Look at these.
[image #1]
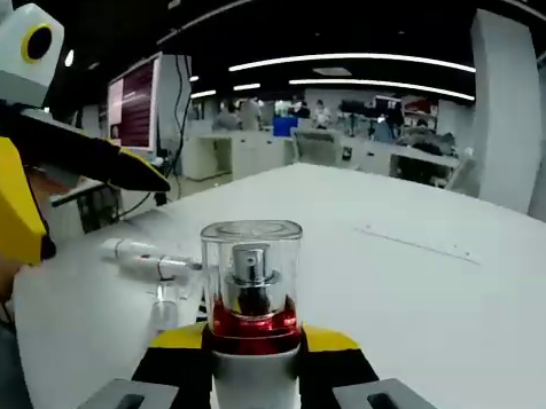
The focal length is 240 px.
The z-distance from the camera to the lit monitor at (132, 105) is 0.51 m.
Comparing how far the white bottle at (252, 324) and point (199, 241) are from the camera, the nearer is the white bottle at (252, 324).
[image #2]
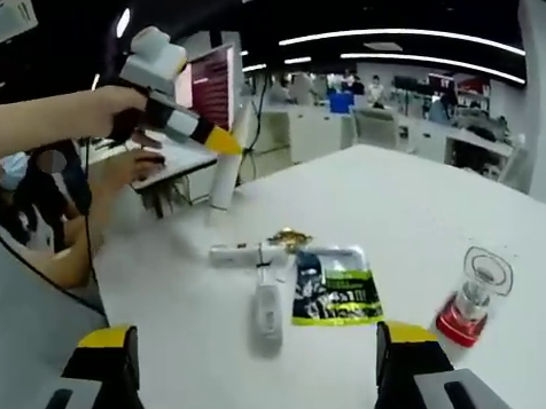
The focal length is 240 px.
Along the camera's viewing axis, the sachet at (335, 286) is 0.32 m out.
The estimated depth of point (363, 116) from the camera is 1.91 m.
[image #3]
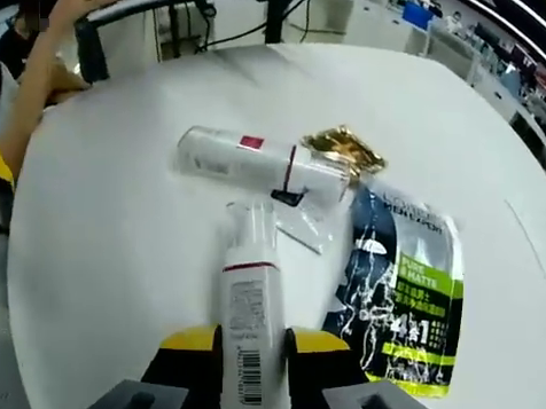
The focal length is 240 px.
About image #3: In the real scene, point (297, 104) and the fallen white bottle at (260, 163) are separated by 0.13 m, point to point.
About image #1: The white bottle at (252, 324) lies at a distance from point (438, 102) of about 6.60 m.
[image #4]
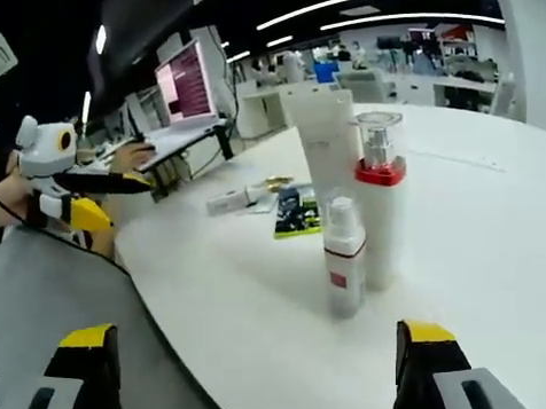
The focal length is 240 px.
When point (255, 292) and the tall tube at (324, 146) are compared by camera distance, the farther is point (255, 292).
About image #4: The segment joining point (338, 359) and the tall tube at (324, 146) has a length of 0.19 m.
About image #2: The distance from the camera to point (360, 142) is 2.02 m.
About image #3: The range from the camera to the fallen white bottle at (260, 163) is 0.16 m.
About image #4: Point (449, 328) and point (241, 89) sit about 4.02 m from each other.
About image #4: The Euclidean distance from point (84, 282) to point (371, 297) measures 0.37 m.
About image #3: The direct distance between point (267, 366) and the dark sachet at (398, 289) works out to 0.11 m.
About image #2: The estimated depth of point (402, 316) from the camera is 0.26 m.
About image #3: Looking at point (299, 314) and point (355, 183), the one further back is point (355, 183).
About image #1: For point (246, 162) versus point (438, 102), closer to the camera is point (246, 162).
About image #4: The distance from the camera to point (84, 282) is 0.26 m.
